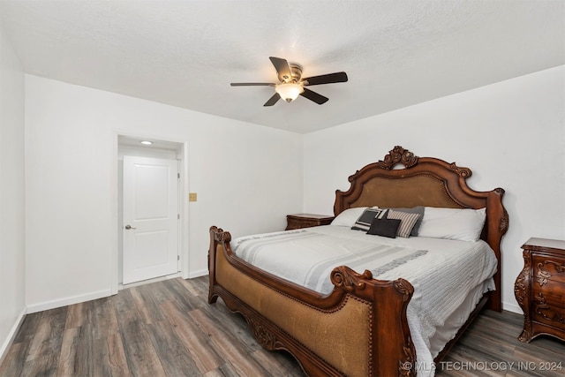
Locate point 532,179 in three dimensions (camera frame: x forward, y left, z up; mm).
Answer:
(2535, -2588, 91)

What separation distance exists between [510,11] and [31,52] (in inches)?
150

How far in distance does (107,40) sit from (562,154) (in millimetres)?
4260

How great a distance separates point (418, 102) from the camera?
337 cm

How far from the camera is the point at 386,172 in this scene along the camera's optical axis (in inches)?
146

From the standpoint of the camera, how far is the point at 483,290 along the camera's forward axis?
2529 millimetres

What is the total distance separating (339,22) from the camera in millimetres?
1769

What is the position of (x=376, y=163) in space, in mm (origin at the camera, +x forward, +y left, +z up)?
(3828, -1468, 386)

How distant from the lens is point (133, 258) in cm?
359

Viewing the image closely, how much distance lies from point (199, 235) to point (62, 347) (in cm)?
190

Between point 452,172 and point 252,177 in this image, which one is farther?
point 252,177

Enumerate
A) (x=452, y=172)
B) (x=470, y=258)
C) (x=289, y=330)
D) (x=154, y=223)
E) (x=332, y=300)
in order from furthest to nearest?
1. (x=154, y=223)
2. (x=452, y=172)
3. (x=470, y=258)
4. (x=289, y=330)
5. (x=332, y=300)

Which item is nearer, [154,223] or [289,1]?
[289,1]

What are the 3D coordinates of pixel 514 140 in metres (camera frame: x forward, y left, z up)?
(2.65, -2.50, 0.52)

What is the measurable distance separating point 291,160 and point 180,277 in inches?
112

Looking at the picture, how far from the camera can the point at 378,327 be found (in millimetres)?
1243

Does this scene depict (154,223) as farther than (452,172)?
Yes

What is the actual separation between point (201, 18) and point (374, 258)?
2208 millimetres

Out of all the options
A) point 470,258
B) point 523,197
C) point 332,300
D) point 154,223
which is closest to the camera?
point 332,300

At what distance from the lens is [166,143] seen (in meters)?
3.61

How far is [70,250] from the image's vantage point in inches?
109

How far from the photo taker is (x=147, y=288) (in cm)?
327

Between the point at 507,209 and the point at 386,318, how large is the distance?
248cm
